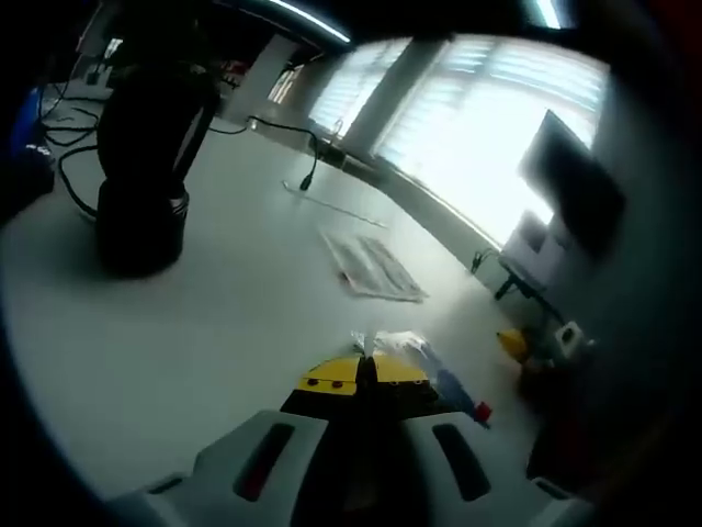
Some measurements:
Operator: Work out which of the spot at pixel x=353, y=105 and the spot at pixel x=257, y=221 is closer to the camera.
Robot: The spot at pixel x=257, y=221.
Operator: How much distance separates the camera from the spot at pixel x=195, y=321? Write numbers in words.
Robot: Five inches.
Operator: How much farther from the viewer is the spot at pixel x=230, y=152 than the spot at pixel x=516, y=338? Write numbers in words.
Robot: Six inches.
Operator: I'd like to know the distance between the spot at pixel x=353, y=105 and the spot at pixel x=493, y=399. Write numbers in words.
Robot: One hundred thirty-four inches.
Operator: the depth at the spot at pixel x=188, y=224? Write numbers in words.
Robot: Seven inches.
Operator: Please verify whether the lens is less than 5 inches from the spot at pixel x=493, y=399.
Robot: No.
